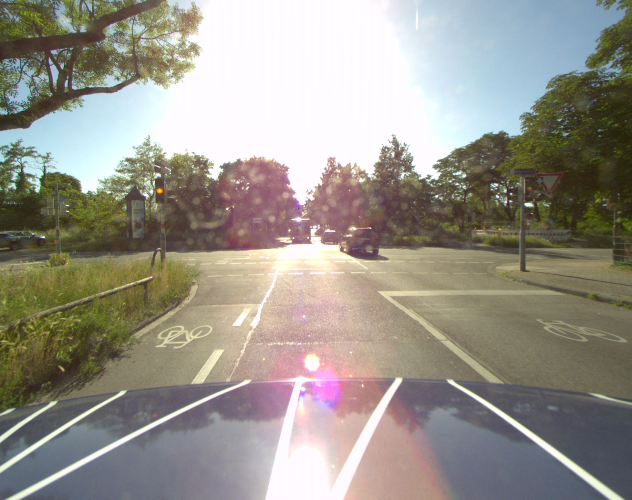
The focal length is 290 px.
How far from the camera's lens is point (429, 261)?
41.7 ft

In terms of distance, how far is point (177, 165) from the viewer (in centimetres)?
3350

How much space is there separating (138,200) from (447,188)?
42089 millimetres

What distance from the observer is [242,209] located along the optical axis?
41.0 metres

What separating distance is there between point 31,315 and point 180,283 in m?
3.77

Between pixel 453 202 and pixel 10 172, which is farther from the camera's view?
pixel 453 202

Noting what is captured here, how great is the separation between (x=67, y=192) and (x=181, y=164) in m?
20.2

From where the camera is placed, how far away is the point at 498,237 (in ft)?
89.1

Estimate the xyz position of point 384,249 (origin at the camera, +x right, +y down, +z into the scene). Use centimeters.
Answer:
(426, -5, 1893)

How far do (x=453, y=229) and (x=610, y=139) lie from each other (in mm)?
27787

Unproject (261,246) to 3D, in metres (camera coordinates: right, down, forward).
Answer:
(-5.25, -0.36, 27.30)

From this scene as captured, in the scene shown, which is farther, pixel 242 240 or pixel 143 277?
pixel 242 240

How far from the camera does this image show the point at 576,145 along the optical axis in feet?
36.5

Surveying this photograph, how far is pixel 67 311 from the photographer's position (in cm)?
408

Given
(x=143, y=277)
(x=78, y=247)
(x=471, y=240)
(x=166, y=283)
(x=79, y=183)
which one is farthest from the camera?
(x=79, y=183)

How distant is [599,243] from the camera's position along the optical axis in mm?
23961

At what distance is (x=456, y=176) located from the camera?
4686 cm

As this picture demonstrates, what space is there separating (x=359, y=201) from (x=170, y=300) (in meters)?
36.8

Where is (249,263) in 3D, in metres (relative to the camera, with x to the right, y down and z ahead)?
(-3.34, 0.62, 14.37)

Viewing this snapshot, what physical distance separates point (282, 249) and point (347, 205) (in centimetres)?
1940

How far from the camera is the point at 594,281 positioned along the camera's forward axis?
24.9ft

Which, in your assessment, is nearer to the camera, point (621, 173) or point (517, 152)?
point (621, 173)

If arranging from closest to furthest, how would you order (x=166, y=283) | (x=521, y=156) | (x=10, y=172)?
(x=166, y=283), (x=521, y=156), (x=10, y=172)
